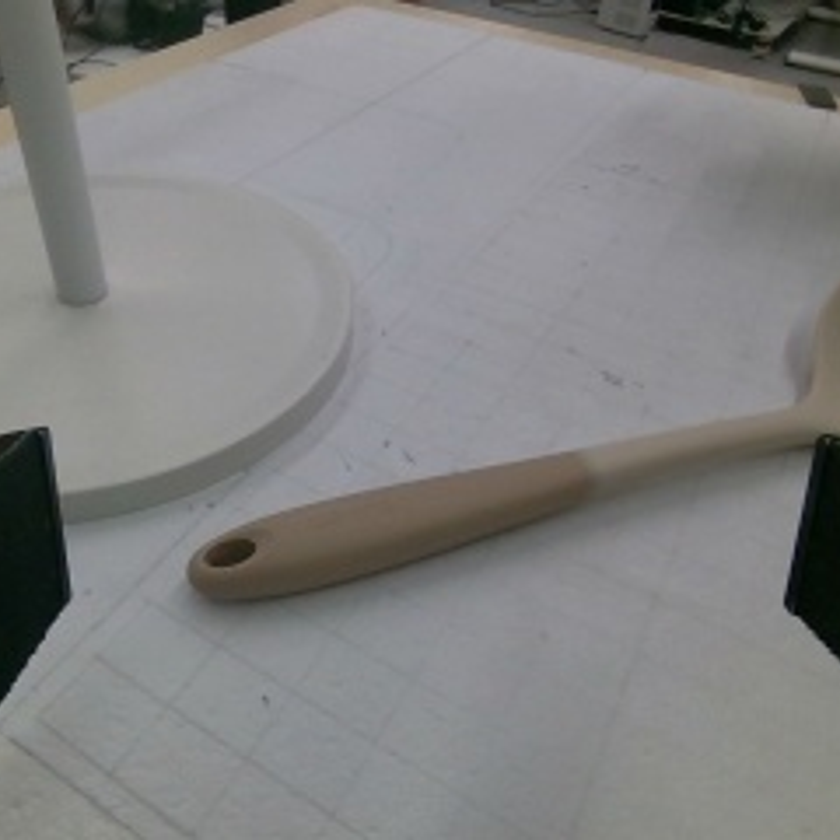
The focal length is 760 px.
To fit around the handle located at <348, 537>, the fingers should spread 1.9cm.
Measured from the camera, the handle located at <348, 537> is 21.0cm away.
